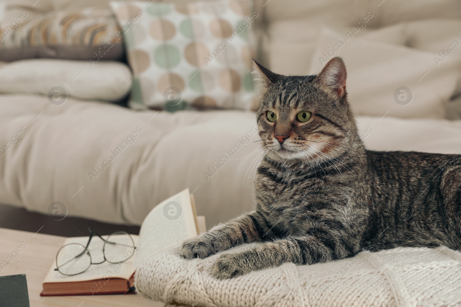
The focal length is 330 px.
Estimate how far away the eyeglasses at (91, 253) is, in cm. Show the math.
Opposite edges: (54, 269), (136, 247)
True size ≈ 23.0 cm
Size in pixels = √((136 − 54)² + (269 − 247)²) = 85 px
Distance from the camera = focal length × true size ÷ size in pixels = 330 × 23.0 ÷ 85 = 89.3 cm
